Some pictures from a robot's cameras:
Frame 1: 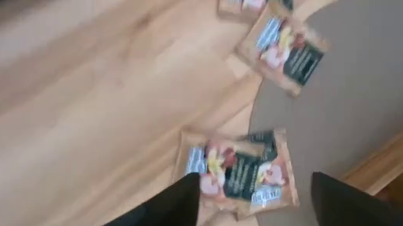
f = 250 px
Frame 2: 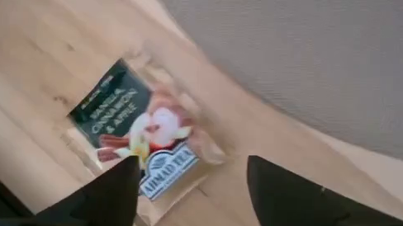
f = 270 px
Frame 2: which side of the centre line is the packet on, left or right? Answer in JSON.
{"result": "left"}
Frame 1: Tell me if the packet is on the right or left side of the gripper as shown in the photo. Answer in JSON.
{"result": "right"}
